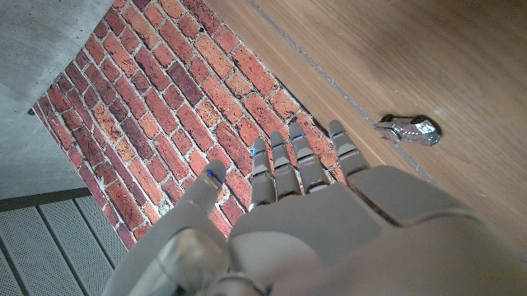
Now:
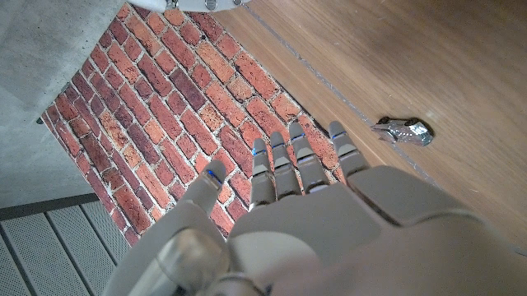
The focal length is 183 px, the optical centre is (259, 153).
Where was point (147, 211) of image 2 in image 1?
[140, 207]
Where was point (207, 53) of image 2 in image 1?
[204, 47]
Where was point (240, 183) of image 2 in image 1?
[235, 181]
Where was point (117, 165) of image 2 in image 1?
[110, 160]
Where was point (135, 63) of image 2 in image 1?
[132, 56]
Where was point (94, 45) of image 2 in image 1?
[89, 35]
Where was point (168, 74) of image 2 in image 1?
[166, 68]
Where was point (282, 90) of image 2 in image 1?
[282, 87]
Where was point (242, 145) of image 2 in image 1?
[239, 142]
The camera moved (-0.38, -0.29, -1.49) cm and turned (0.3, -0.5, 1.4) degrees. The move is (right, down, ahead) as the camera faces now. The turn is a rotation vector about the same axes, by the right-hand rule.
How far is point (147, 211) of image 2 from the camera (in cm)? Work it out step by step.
Same point in image 1: (140, 207)
Lens distortion: small
With the camera's turn undone = (140, 207) rotated by (-0.3, 0.5, -1.4) degrees = (143, 211)
Shift in x = 143 − 147 = -4 px, too small to triangulate
Depth by eye ≈ 72.5 cm
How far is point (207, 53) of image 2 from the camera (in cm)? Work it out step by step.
Same point in image 1: (204, 47)
Lens distortion: small, but non-square pixels can throw off triangulation
Depth by eye ≈ 67.0 cm
